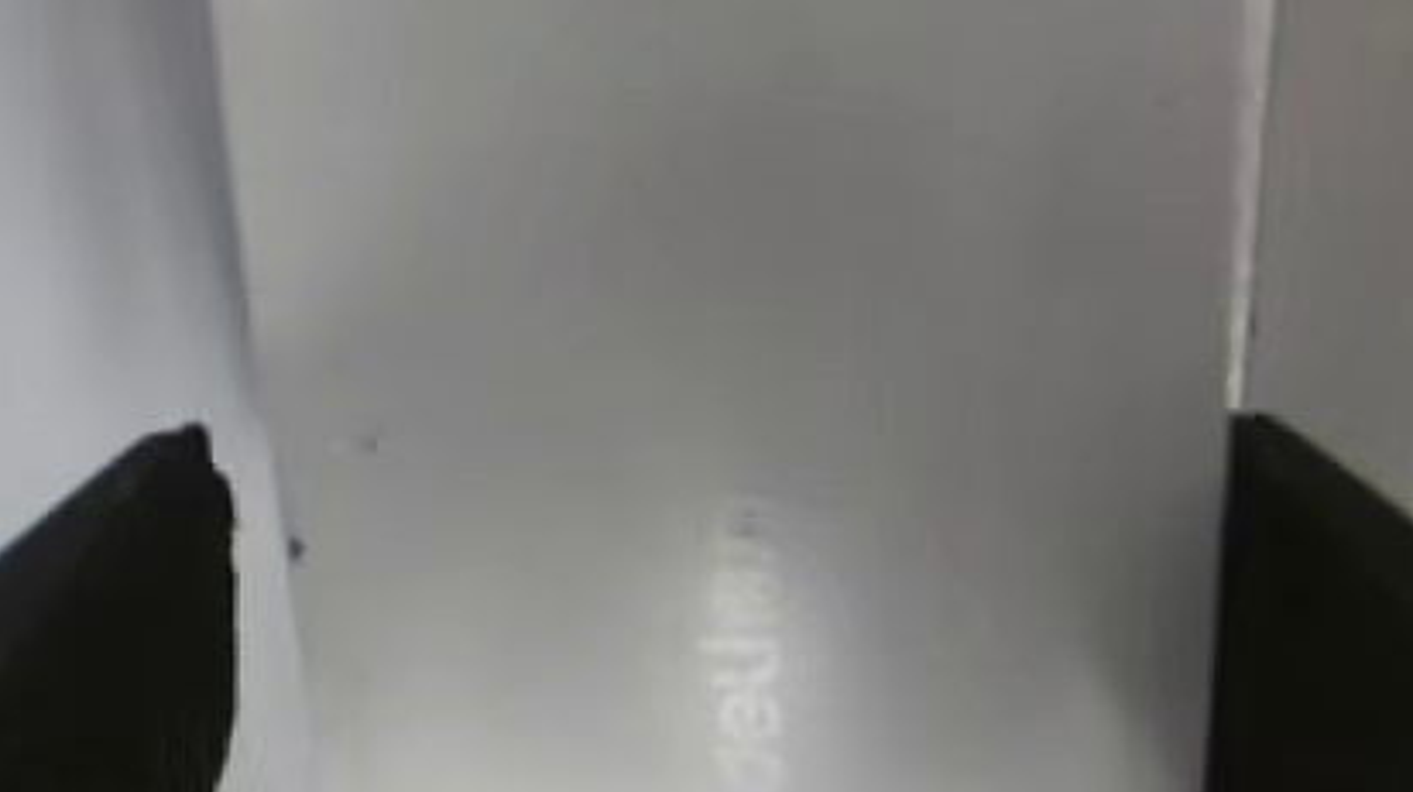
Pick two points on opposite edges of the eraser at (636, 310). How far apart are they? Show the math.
True size ≈ 5.9 cm
Endpoints: (252, 310), (1226, 310)
Size in the image = 1226 - 252 = 974 px
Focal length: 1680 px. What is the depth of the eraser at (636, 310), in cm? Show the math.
Distance from the camera = focal length × true size / size in the image = 1680 × 5.9 / 974 = 10.2 cm
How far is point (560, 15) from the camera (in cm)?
9.6
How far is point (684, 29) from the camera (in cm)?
9.6
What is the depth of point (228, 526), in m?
0.118
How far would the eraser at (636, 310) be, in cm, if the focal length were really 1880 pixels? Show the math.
Distance from the camera = focal length × true size / size in the image = 1880 × 5.9 / 974 = 11.4 cm
